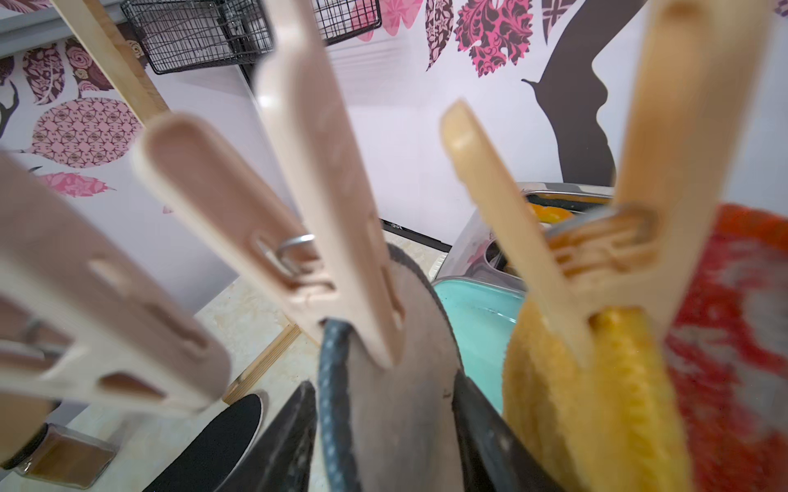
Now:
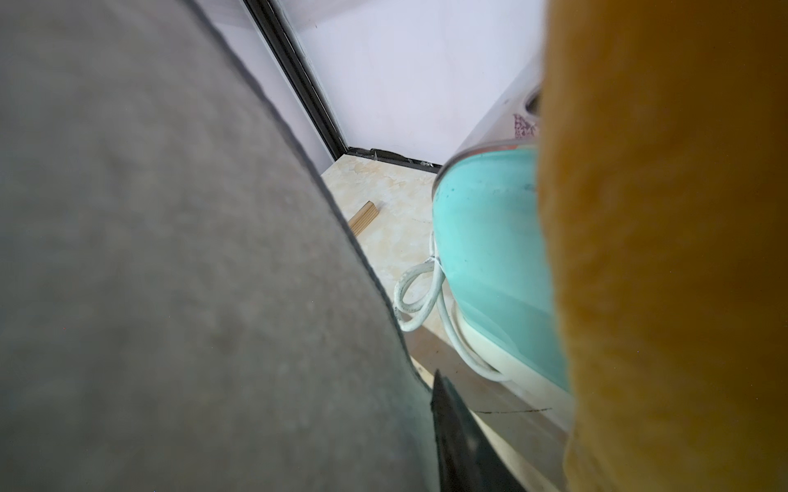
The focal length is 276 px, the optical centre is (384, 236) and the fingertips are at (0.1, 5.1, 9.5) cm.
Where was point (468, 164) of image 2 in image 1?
[455, 285]
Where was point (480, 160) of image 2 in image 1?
[462, 284]
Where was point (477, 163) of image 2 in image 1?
[460, 286]
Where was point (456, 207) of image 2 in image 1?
[450, 309]
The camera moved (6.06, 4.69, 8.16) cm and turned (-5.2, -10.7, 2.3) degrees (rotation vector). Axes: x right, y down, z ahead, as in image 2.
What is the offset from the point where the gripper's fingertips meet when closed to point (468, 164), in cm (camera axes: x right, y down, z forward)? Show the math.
Same point in image 1: (455, 285)
Lens distortion: small, but non-square pixels can throw off triangulation
Depth ≈ 12.9 cm
Right of the camera ≈ 3.9 cm
Down from the camera ≈ -3.2 cm
From the fingertips = (right, down, depth) − fingertips = (3.9, -3.2, 12.9) − (0.1, 5.1, 9.5) = (3.8, -8.3, 3.4) cm
Is that point where the fingertips would close? no
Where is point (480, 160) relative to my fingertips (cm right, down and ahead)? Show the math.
Same point in image 1: (462, 284)
Lens distortion: small, but non-square pixels can throw off triangulation
Depth ≈ 12.3 cm
Right of the camera ≈ 4.3 cm
Down from the camera ≈ -3.2 cm
From the fingertips = (right, down, depth) − fingertips = (4.3, -3.2, 12.3) − (0.1, 5.1, 9.5) = (4.2, -8.3, 2.8) cm
Is that point where the fingertips would close? no
